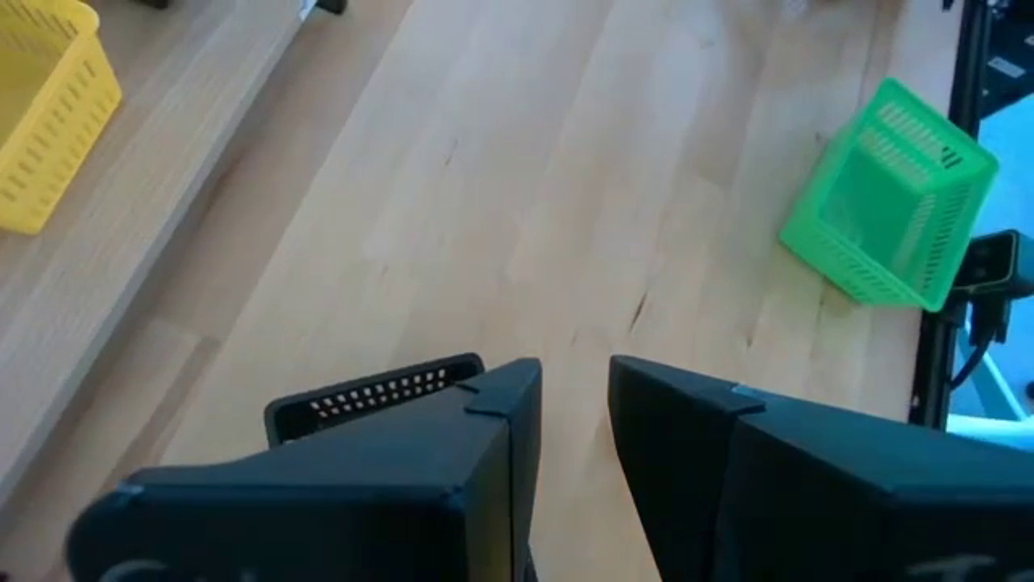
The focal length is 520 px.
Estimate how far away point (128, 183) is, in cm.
27.8
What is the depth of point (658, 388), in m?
0.08
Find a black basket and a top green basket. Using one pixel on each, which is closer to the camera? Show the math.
Black basket: at (302, 413), depth ≈ 26.9 cm
Top green basket: at (878, 228), depth ≈ 44.3 cm
Depths: 26.9 < 44.3
Closer to the camera: black basket
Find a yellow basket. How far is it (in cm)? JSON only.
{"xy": [58, 86], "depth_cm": 24.2}
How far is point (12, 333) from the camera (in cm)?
25.0
